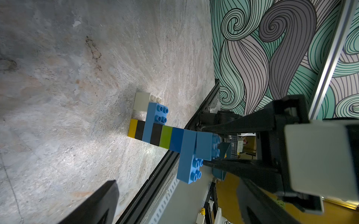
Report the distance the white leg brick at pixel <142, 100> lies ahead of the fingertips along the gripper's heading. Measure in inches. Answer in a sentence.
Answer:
Along the gripper's pointing direction, the white leg brick at pixel <142, 100> lies ahead of the fingertips by 6.2 in.
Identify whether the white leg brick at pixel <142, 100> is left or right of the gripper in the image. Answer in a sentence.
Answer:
With respect to the fingers, the white leg brick at pixel <142, 100> is located on the left.
